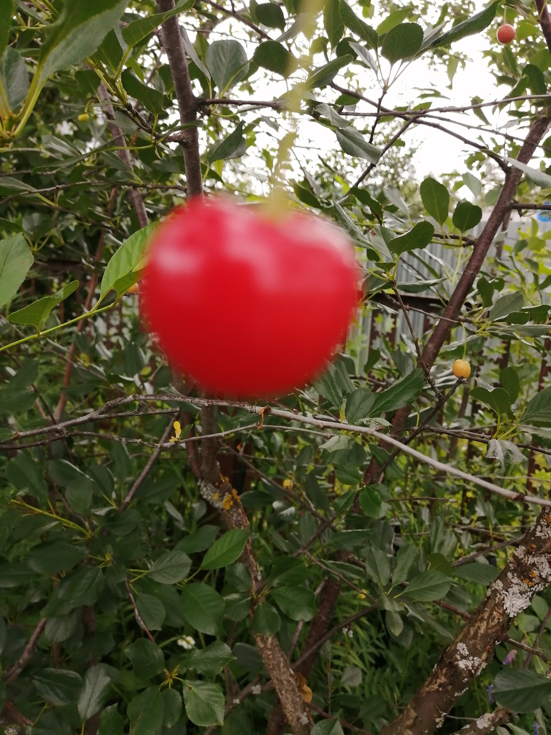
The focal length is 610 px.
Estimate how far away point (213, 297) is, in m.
0.164
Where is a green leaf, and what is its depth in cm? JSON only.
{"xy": [125, 258], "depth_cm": 26.2}
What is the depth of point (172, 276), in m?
0.166
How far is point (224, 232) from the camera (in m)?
0.168
